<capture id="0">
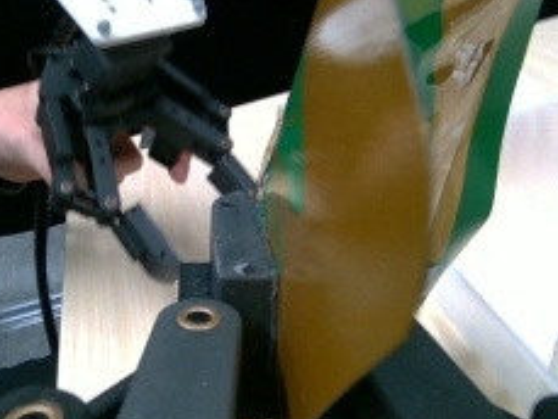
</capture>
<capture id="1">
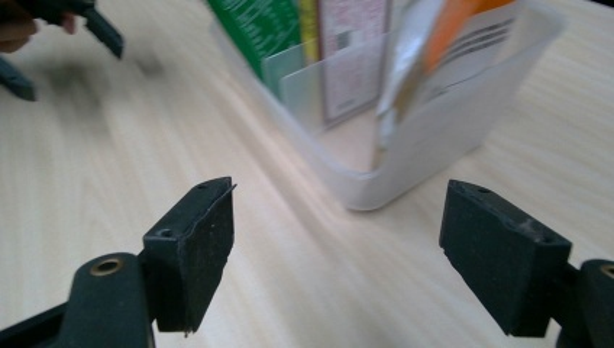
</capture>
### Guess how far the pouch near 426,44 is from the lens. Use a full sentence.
The camera's distance to the pouch near 426,44 comes out to 131 mm.

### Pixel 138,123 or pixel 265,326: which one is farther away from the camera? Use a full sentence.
Of pixel 138,123 and pixel 265,326, the more remote from the camera is pixel 138,123.

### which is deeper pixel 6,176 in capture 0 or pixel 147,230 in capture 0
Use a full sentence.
Looking at pixel 6,176 in capture 0 and pixel 147,230 in capture 0, the one further back is pixel 6,176 in capture 0.

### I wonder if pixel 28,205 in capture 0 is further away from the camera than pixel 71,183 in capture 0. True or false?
True

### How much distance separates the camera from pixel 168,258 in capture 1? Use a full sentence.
The picture puts pixel 168,258 in capture 1 at a depth of 64 mm.

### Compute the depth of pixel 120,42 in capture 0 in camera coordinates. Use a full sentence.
The picture puts pixel 120,42 in capture 0 at a depth of 234 mm.

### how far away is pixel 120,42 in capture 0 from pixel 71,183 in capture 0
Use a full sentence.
Between pixel 71,183 in capture 0 and pixel 120,42 in capture 0, the distance is 70 mm.

